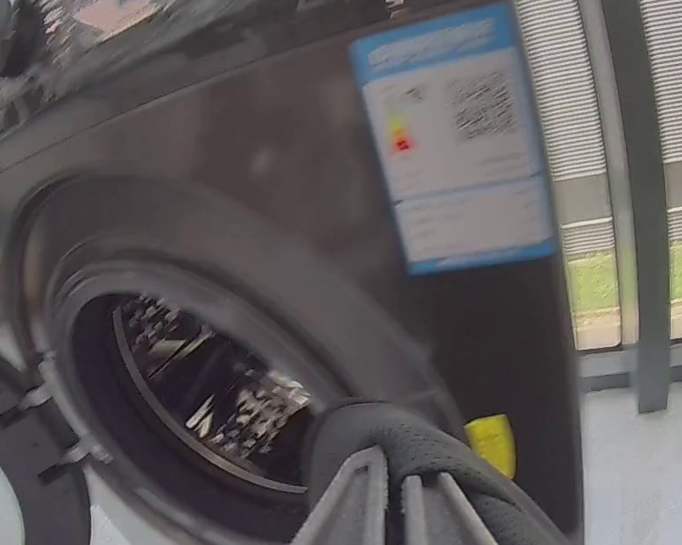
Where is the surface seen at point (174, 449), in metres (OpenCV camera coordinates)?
(-0.191, 0.205, 0.504)

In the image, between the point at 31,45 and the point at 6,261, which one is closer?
the point at 31,45

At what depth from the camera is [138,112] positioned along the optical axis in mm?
236

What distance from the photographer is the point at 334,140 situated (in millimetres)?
205

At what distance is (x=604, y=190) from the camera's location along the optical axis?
731 mm

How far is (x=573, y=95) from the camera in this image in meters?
0.69

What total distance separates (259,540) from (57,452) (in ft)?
0.74

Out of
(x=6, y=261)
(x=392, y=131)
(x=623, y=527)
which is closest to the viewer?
(x=392, y=131)

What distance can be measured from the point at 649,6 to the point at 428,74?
72.5 centimetres

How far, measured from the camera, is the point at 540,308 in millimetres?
206

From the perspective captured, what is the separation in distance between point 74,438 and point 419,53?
0.52 meters

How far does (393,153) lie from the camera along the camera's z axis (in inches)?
7.78

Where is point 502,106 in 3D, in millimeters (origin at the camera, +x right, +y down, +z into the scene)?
(66, -68, 172)

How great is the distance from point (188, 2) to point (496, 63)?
0.15 m

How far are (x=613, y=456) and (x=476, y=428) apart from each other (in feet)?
2.19

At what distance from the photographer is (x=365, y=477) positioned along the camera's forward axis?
87mm

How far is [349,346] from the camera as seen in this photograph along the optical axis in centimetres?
26.5

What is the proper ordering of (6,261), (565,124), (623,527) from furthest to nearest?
(565,124) > (623,527) > (6,261)

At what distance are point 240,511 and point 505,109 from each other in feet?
1.56

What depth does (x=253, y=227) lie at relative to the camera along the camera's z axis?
0.809 ft

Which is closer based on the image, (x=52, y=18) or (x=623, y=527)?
(x=52, y=18)

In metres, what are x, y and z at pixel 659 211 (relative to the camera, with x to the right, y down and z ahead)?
(0.497, -0.084, 0.610)

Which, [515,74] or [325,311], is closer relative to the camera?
[515,74]
